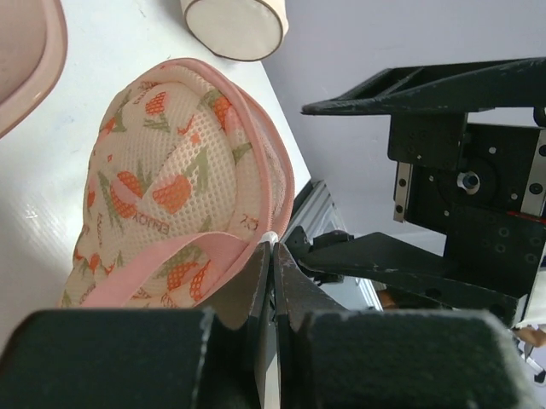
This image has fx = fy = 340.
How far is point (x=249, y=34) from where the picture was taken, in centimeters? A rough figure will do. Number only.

56

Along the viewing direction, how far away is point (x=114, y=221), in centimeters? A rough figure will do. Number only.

19

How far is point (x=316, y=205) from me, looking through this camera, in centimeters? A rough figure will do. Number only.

84

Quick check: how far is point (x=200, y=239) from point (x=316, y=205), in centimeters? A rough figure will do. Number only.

69

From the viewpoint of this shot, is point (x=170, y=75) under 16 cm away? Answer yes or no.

No

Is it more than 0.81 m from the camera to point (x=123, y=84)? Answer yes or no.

No

